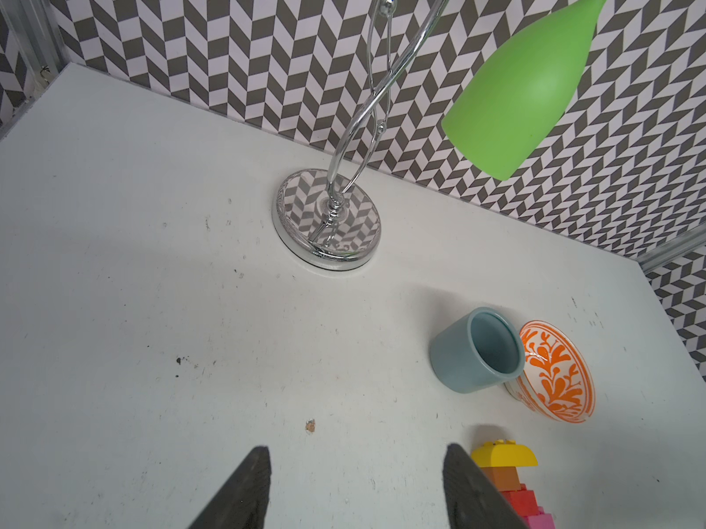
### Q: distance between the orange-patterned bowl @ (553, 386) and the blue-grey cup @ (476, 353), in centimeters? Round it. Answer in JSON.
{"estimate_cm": 17}

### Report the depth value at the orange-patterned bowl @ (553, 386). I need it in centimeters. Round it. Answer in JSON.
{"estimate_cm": 39}

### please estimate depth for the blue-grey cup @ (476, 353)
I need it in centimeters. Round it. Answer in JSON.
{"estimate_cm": 30}

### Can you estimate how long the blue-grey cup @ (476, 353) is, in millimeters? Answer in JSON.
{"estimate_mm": 98}

